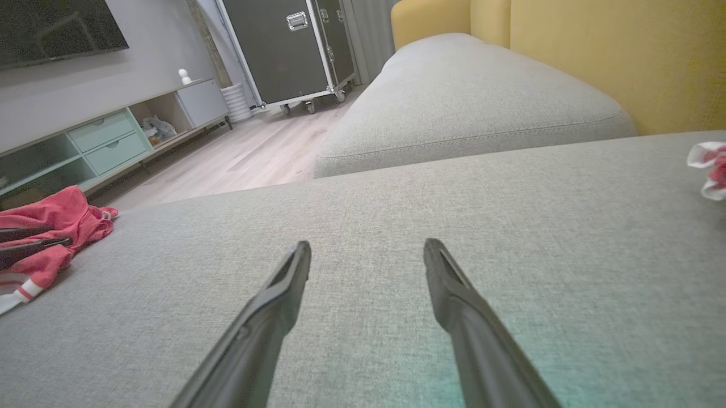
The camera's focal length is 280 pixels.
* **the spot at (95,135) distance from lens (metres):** 1.7
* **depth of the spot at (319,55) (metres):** 2.2
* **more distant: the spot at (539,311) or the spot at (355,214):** spot at (355,214)
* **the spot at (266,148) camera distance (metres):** 1.9
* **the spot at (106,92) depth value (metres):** 2.0
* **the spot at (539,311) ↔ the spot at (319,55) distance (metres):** 2.6
